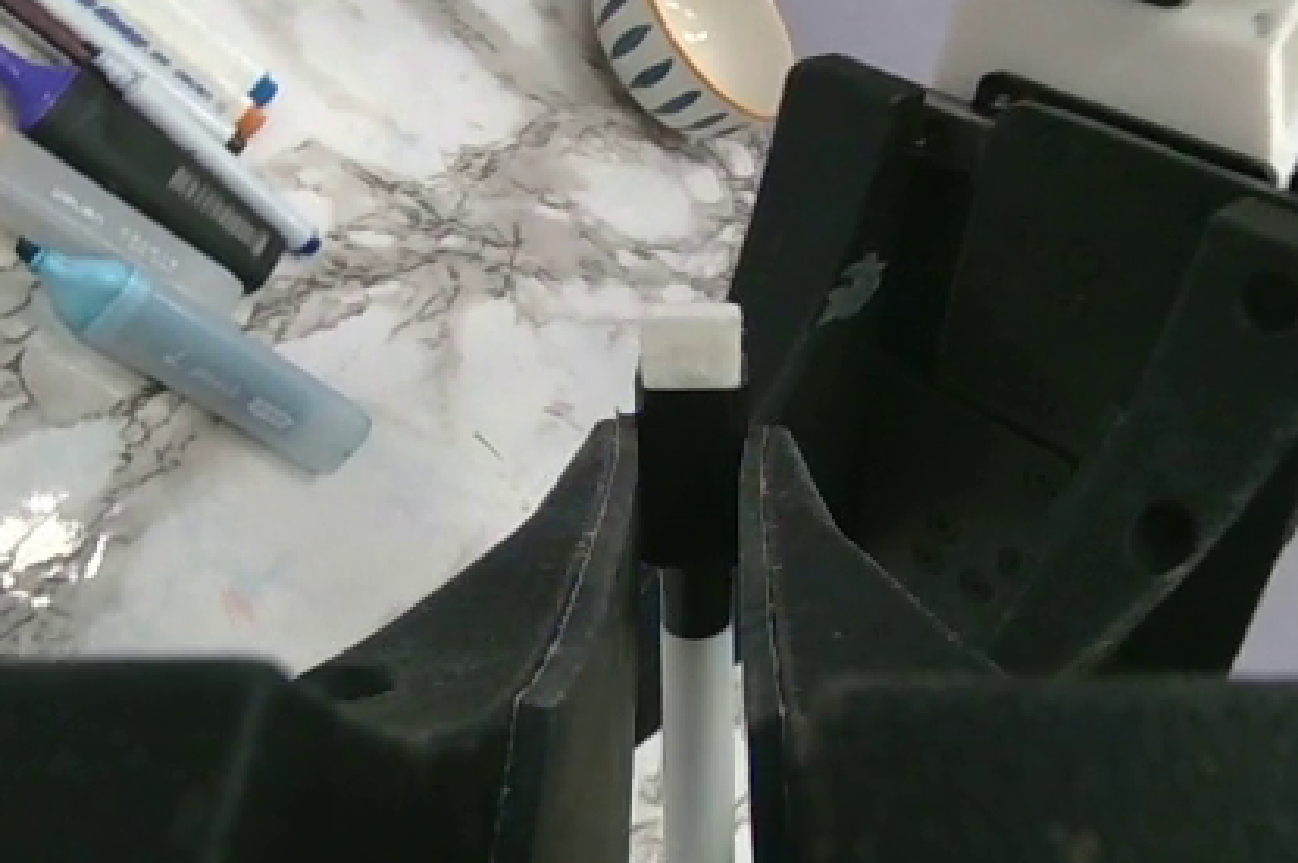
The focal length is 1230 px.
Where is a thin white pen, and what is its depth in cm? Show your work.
Pixel: (164, 104)
Endpoints: (101, 53), (317, 248)
Size in pixels = √((317 - 101)² + (248 - 53)²) = 291 px
Actual size ≈ 8.1 cm
Depth = focal length × actual size / size in pixels = 1230 × 8.1 / 291 = 34.2 cm
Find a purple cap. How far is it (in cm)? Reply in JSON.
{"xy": [32, 85], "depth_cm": 32.0}
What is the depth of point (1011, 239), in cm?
18.6
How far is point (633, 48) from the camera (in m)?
0.531
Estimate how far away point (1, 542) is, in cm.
28.4
